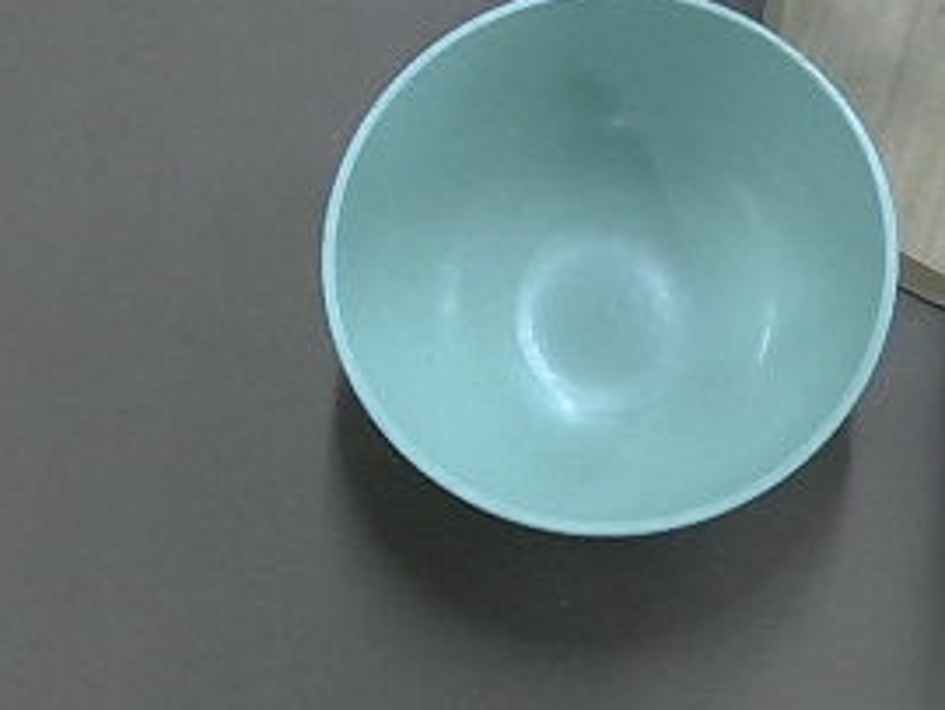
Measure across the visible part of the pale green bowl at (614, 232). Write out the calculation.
Physical size ~ 13.4 cm
Edge pixels: (323, 260), (894, 260)
Apparent size = 894 - 323 = 571 px
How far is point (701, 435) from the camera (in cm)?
40.8
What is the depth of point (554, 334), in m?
0.42
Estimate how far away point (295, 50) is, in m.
0.45
